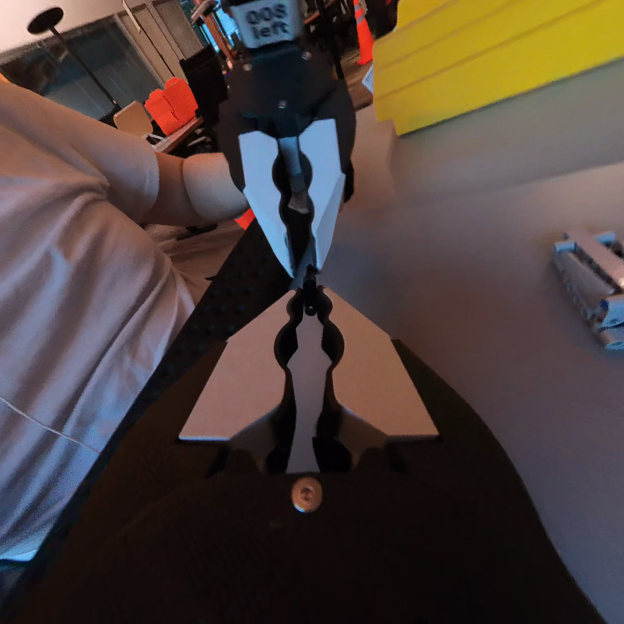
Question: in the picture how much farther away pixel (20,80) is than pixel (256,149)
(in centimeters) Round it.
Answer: 353 cm

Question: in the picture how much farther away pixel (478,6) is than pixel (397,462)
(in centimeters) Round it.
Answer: 18 cm

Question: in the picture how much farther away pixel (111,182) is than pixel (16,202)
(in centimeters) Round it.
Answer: 12 cm

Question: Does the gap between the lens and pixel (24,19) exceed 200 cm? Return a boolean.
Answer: true

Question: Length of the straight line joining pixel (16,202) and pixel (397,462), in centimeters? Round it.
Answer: 32 cm

